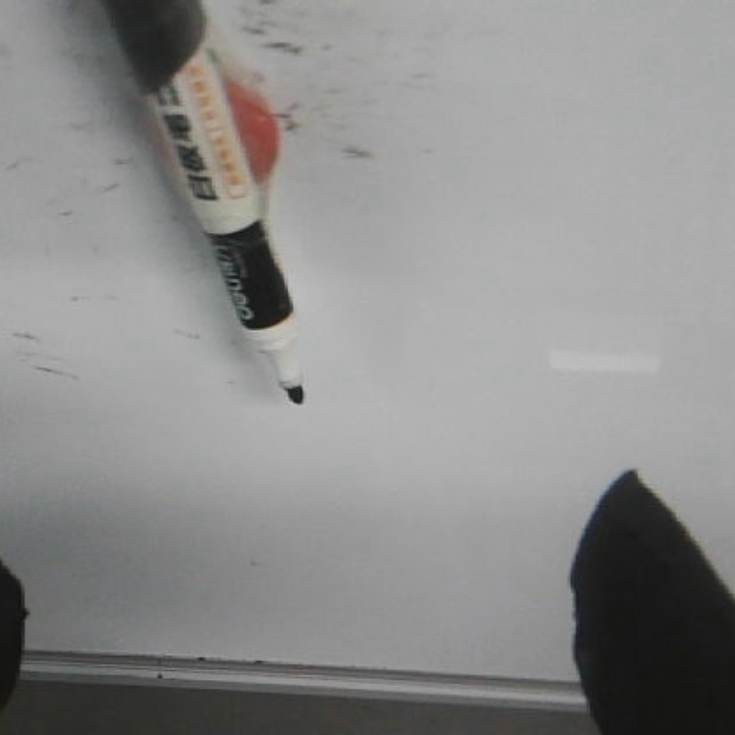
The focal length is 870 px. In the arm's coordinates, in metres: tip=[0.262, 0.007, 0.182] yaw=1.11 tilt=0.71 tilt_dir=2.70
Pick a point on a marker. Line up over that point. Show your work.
Marker: pixel (225, 212)
Spot straight below the gripper: (283, 684)
Gap right in the picture ≈ -0.018 m
Gap up in the picture ≈ 0.097 m
Picture right, in the arm's axes = (cos(yaw), sin(yaw)) = (cos(1.11), sin(1.11)) = (0.445, 0.896)
Picture up, in the arm's axes = (-sin(yaw), cos(yaw)) = (-0.896, 0.445)
Move = gap right * picture right + gap up * picture up = -0.018 * (0.445, 0.896) + 0.097 * (-0.896, 0.445) = (-0.095, 0.027) m
New position = tip + move = (0.262, 0.007) + (-0.095, 0.027) = (0.167, 0.034) m
Length of the move = sqrt((-0.095)^2 + 0.027^2) = 0.099 m
Already lined up (within 0.02 m)? 0.099 >= 0.02, so no
